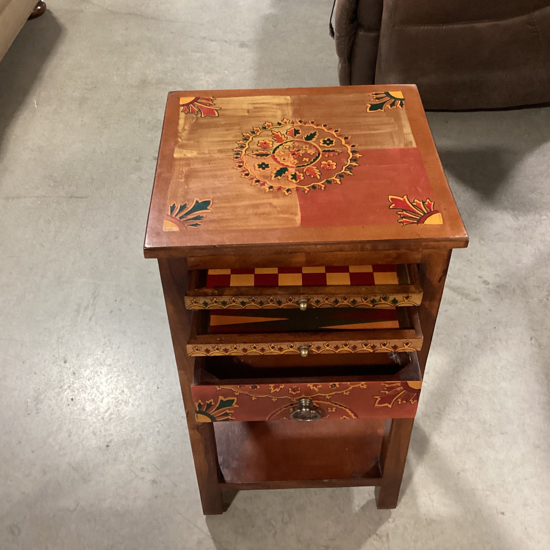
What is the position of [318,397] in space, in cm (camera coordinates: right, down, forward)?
(6, 17, 79)

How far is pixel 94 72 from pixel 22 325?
1162 millimetres

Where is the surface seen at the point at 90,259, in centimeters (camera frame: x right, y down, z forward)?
(-49, -4, 153)

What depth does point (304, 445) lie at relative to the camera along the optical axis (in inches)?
42.6

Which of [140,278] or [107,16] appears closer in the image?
[140,278]

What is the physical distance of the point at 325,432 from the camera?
1.10 metres

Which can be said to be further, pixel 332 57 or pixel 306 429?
pixel 332 57

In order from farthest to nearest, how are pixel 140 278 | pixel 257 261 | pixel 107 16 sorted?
pixel 107 16, pixel 140 278, pixel 257 261

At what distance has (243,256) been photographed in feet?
2.47

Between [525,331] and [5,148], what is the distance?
1621 millimetres

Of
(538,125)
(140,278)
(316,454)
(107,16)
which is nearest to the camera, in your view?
(316,454)

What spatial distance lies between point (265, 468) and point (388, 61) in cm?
119

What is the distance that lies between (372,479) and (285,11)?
2.03 meters

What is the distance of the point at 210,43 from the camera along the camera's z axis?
227cm

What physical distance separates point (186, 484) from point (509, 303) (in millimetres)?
860

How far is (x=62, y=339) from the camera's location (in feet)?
4.46

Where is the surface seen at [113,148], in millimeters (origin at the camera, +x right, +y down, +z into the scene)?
(-514, -403, 1846)

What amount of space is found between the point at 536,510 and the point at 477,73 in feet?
3.96

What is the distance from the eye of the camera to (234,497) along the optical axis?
111 centimetres

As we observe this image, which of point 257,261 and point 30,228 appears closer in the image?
point 257,261

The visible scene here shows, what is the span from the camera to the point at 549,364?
130 centimetres

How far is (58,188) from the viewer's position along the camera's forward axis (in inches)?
67.9

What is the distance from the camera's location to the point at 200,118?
0.91 metres
